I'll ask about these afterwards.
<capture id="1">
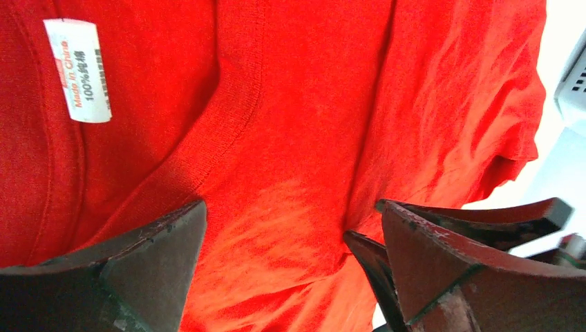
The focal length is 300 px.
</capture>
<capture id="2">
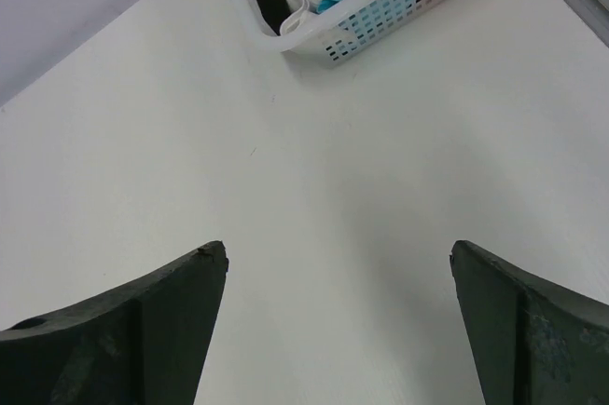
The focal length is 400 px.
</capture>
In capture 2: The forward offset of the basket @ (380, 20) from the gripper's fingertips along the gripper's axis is 0.279 m.
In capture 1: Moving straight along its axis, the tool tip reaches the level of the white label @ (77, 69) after 0.006 m.
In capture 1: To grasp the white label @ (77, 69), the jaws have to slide left.
